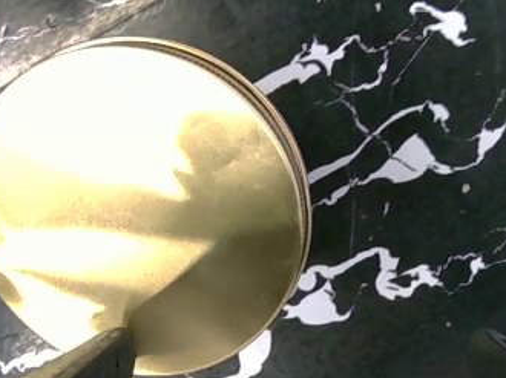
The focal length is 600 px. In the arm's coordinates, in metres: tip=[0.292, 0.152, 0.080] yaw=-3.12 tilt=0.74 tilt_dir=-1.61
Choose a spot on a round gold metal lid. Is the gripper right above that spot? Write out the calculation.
Round gold metal lid: pixel (135, 189)
Spot straight below the gripper: (292, 292)
Error right in the image ≈ -0.037 m
Error up in the image ≈ 0.039 m
Image right, in the arm's axes = (cos(yaw), sin(yaw)) = (cos(-3.12), sin(-3.12)) = (-1.000, -0.022)
Image up, in the arm's axes = (-sin(yaw), cos(yaw)) = (0.022, -1.000)
Move = error right × image right + error up × image up = -0.037 × (-1.000, -0.022) + 0.039 × (0.022, -1.000) = (0.038, -0.038) m
Target = tip + move = (0.292, 0.152) + (0.038, -0.038) = (0.330, 0.114) m
Length of the move = √(0.038² + (-0.038)²) = 0.054 m
Lined up (within 0.02 m)? 0.054 ≥ 0.02, so no
